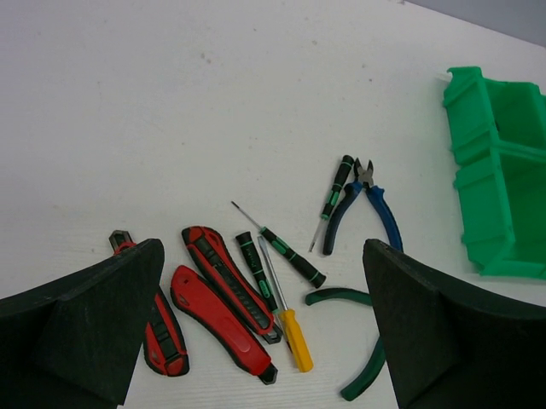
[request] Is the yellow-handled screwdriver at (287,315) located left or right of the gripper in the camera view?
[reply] Right.
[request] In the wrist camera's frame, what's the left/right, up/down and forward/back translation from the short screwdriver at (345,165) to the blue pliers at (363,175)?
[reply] Right by 2.4 centimetres, down by 1.2 centimetres and forward by 0.3 centimetres.
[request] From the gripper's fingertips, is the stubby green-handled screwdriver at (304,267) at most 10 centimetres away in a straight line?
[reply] Nope.
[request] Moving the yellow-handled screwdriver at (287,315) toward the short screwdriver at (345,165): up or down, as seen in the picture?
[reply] Up.
